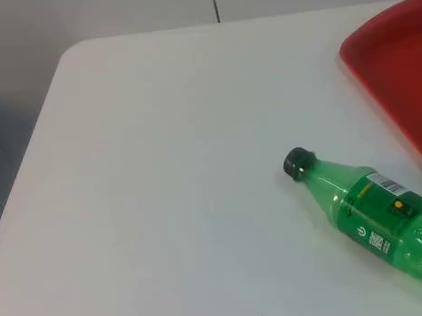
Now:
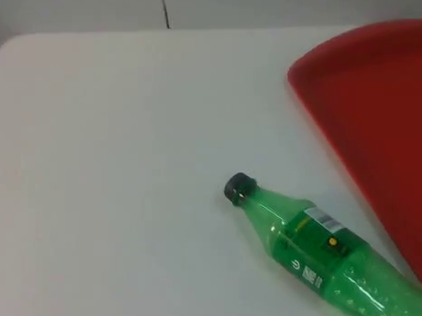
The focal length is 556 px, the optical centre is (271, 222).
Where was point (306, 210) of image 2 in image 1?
[367, 175]
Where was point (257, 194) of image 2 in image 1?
[317, 167]
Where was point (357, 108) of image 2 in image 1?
[414, 78]
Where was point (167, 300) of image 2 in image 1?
[234, 276]
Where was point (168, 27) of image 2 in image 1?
[219, 21]
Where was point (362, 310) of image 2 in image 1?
out of view
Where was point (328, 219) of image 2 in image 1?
[392, 183]
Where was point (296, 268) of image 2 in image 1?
[362, 234]
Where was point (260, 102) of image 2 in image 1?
[313, 81]
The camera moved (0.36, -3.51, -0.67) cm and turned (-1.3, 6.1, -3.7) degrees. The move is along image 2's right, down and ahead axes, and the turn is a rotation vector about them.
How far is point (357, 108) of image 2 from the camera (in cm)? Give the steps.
Match in image 1: (414, 78)
Lens distortion: small
With the camera's turn undone = (414, 78) rotated by (1.3, -6.1, 3.7) degrees = (362, 75)
Disparity in y = 75 − 108 = -33 px
Pixels from centre = 75 − 222 = -147 px
Depth = (focal length × move down − pixels from centre × move ahead) / disparity = (556 × (-3.51) − (-147) × (-0.67)) / (-33) = (-1951.56 − 98.49) / (-33) = -2050.05 / (-33) = 62.1 cm
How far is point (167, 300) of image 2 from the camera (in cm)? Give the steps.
Match in image 1: (234, 276)
Lens distortion: small
With the camera's turn undone = (234, 276) rotated by (1.3, -6.1, 3.7) degrees = (171, 259)
Disparity in y = 259 − 300 = -41 px
Pixels from centre = 259 − 222 = 37 px
Depth = (focal length × move down − pixels from centre × move ahead) / disparity = (556 × (-3.51) − 37 × (-0.67)) / (-41) = (-1951.56 − (-24.79)) / (-41) = -1926.77 / (-41) = 47.0 cm
